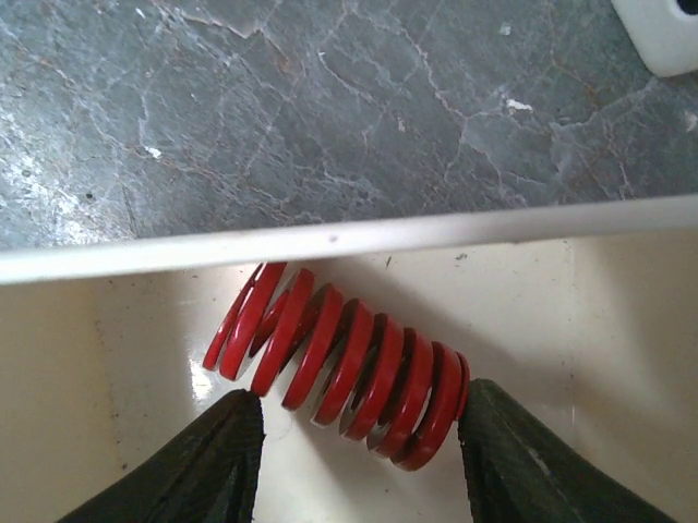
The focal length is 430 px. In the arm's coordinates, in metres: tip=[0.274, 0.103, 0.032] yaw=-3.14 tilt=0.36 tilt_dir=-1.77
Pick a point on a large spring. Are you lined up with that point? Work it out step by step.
Large spring: at (396, 386)
Where the gripper would land: (350, 405)
Gap right in the image ≈ 0.010 m
Gap up in the image ≈ 0.005 m
Image right, in the arm's axes = (cos(yaw), sin(yaw)) = (cos(-3.14), sin(-3.14)) = (-1.000, -0.002)
Image up, in the arm's axes = (-sin(yaw), cos(yaw)) = (0.002, -1.000)
Move = gap right × image right + gap up × image up = 0.010 × (-1.000, -0.002) + 0.005 × (0.002, -1.000) = (-0.010, -0.005) m
Target = tip + move = (0.274, 0.103) + (-0.010, -0.005) = (0.264, 0.098) m
Distance to move = √((-0.010)² + (-0.005)²) = 0.011 m
Lined up (within 0.02 m)? 0.011 < 0.02, so yes
